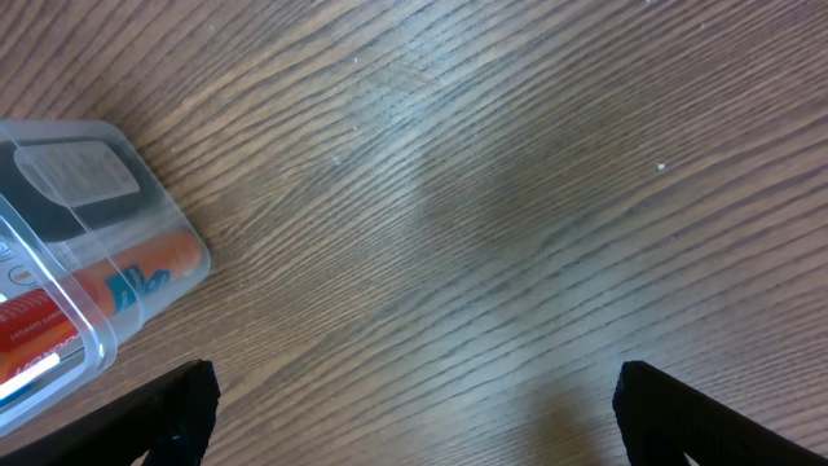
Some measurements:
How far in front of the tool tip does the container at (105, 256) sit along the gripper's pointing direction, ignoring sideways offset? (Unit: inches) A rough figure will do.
4 in
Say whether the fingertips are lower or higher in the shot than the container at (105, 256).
Lower
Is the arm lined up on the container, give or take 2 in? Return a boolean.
False
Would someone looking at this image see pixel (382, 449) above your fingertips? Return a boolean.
False
